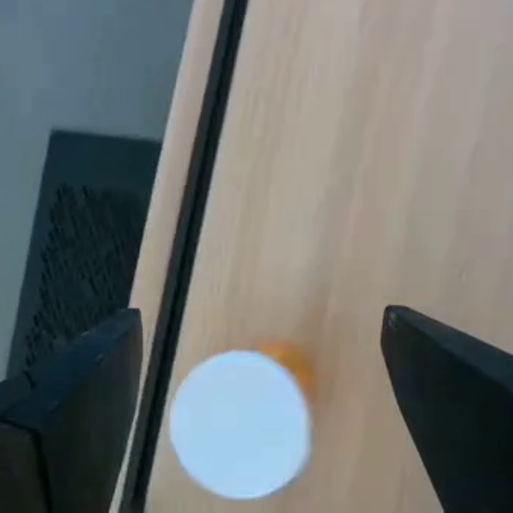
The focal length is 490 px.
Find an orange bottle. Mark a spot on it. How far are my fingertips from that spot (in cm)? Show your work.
Where the fingertips would meet: at (263, 330), depth ≈ 11.0 cm
Orange bottle: at (243, 419), depth ≈ 15.6 cm
Ahead = object depth − fingertip depth = 15.6 − 11.0 = 4.6 cm
Right of the fingertips ≈ -0.2 cm
Down from the fingertips ≈ 3.7 cm
Straight-line distance = √(ahead² + right² + down²) = √(4.6² + (-0.2)² + 3.7²) = 5.9 cm
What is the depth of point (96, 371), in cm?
7.7
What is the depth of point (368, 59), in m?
0.22
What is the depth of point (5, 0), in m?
1.38
